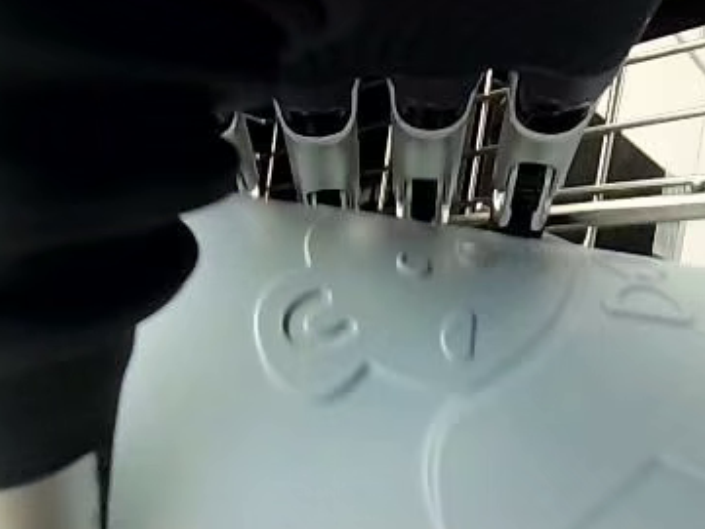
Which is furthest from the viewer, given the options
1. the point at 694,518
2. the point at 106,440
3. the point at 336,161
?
the point at 336,161

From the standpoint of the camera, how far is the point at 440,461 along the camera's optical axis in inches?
3.69

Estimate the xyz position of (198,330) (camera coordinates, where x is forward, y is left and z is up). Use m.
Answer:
(0.100, 0.025, -0.011)

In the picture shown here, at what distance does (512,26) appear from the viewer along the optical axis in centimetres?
7.2

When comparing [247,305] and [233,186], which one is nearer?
[233,186]

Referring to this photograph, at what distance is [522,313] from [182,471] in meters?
0.061

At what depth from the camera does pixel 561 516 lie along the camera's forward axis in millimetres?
92

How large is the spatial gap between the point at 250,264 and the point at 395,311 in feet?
0.085

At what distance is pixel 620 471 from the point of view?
9.5 centimetres

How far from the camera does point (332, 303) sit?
10.4 cm

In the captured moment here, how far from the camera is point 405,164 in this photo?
0.130 meters

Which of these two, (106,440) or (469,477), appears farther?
(469,477)

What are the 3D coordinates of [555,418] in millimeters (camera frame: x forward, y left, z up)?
(98, -33, -25)

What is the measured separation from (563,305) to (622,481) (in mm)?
30

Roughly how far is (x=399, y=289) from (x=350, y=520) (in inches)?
1.52

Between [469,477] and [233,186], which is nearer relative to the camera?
[233,186]

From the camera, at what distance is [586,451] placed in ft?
0.316

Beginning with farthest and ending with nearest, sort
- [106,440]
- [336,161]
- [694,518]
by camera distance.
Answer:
[336,161], [694,518], [106,440]

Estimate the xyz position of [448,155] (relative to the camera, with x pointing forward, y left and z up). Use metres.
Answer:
(0.127, -0.019, 0.022)

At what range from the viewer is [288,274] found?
0.346 feet

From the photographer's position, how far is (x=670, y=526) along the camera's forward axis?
3.65 inches

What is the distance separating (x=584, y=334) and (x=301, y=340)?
1.92 inches
